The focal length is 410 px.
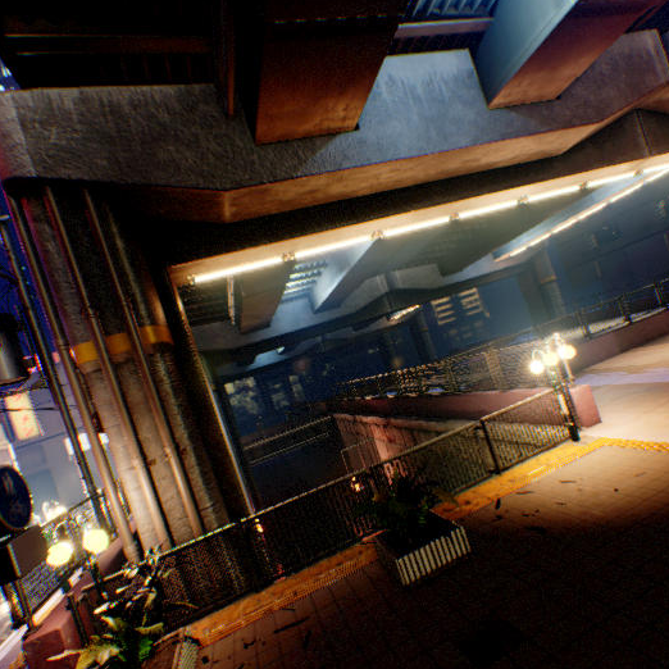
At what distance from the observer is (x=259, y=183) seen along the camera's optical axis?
8.02 metres

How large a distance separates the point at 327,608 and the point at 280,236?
7.27 metres

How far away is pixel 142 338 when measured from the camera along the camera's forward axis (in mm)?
7421

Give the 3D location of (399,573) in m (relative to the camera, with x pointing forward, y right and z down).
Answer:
(5.24, 0.87, 3.21)

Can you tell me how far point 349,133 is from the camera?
8.64 meters

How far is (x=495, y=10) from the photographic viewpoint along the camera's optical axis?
874 centimetres

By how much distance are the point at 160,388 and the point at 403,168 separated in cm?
680

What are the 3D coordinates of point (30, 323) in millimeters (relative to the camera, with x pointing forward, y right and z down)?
(11069, -7805, -231)

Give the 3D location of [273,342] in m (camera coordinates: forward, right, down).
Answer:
(31.09, -4.48, 0.73)

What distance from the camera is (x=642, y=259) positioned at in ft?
126

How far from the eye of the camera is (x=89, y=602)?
623cm

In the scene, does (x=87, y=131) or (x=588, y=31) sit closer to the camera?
(x=87, y=131)

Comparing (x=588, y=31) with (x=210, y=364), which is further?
(x=210, y=364)

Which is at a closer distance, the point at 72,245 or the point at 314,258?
the point at 72,245

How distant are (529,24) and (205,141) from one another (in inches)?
257

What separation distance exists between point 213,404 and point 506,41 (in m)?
9.54

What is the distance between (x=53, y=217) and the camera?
738 cm

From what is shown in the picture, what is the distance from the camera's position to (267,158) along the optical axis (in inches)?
321

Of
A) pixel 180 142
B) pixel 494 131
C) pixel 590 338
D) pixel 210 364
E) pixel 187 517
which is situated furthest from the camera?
pixel 210 364

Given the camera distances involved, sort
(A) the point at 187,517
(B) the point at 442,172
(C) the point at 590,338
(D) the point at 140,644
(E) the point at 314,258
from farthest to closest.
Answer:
(E) the point at 314,258, (C) the point at 590,338, (B) the point at 442,172, (A) the point at 187,517, (D) the point at 140,644

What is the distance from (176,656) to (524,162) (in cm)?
1292

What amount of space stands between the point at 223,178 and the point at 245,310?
48.3 ft

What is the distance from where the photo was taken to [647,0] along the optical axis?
303 inches
